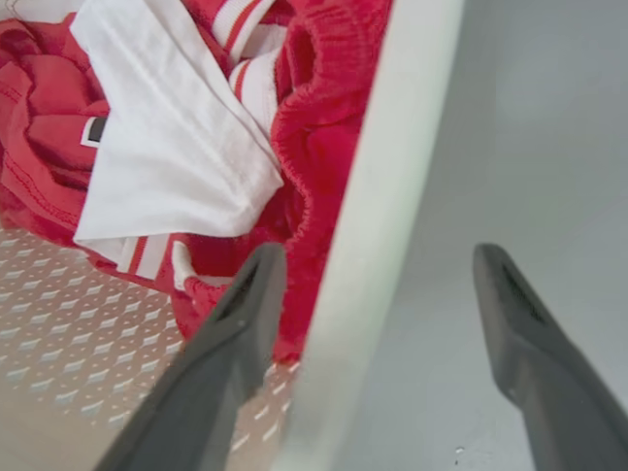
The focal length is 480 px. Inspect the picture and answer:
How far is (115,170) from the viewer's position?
21.8cm

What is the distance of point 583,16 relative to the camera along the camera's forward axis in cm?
20.6

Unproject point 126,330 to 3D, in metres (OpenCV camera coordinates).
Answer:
(-0.091, 0.046, 0.245)

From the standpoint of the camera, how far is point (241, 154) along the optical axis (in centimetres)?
21.0

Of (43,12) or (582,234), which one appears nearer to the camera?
(582,234)

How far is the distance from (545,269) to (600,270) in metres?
0.03

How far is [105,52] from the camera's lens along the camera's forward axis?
21.5 centimetres

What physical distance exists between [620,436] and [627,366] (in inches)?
7.86

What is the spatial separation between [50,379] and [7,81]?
162 millimetres

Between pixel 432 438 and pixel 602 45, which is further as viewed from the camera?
pixel 432 438

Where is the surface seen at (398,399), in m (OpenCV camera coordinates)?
(0.048, 0.093, 0.269)

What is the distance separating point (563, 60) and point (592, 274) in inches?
4.10

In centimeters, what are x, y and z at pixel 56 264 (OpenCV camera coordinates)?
(-13.9, 1.6, 27.7)

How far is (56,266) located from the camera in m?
0.28

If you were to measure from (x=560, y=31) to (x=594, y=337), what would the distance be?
0.15 meters

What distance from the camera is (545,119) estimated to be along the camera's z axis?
22.0cm

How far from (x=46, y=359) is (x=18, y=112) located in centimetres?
12.3

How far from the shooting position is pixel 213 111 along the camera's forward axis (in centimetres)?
21.1

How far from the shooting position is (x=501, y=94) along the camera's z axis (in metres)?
0.23

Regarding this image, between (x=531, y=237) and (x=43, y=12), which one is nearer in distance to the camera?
(x=531, y=237)

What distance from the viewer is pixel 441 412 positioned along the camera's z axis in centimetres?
26.2
